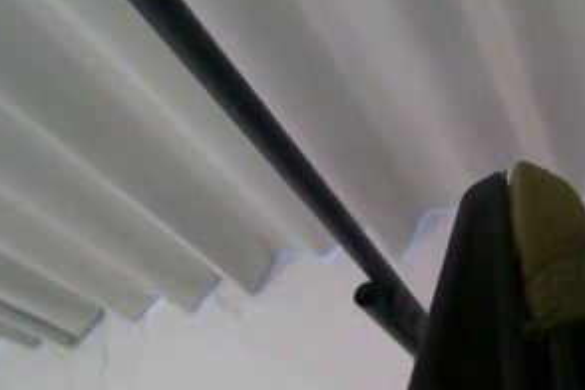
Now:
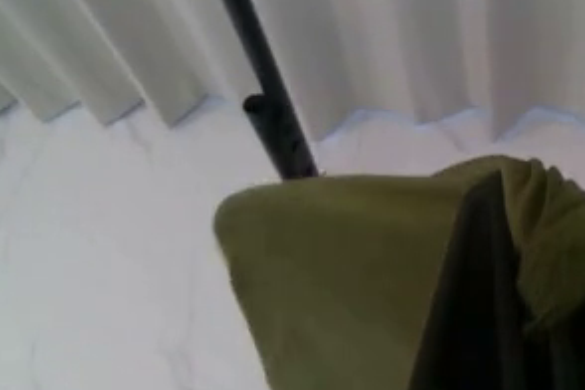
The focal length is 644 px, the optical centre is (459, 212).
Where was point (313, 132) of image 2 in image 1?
[390, 251]
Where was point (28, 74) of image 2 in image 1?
[110, 279]
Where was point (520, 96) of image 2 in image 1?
[584, 153]
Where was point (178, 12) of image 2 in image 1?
[232, 181]
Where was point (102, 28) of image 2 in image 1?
[167, 220]
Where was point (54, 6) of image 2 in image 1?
[118, 213]
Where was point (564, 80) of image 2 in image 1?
out of view
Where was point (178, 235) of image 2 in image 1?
out of view
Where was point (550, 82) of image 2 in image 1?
out of view
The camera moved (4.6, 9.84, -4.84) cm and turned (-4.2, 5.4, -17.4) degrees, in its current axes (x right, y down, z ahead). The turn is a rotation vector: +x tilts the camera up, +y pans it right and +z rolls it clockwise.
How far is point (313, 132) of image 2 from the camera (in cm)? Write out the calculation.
Match in image 1: (390, 251)
Lens distortion: small
With the camera's turn undone = (390, 251) rotated by (4.2, -5.4, 17.4) degrees = (327, 173)
Parallax in y = 173 − 132 = 41 px
Pixels from centre = 173 − 212 = -39 px
Depth = (focal length × move down − pixels from centre × move ahead) ÷ parallax = (644 × 9.84 − (-39) × (-4.84)) ÷ 41 = (6336.96 − 188.76) ÷ 41 = 6148.2 ÷ 41 = 150.0 cm
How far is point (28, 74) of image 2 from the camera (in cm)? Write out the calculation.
Match in image 1: (110, 279)
Lens distortion: too large to triangulate
Depth ≈ 148.7 cm
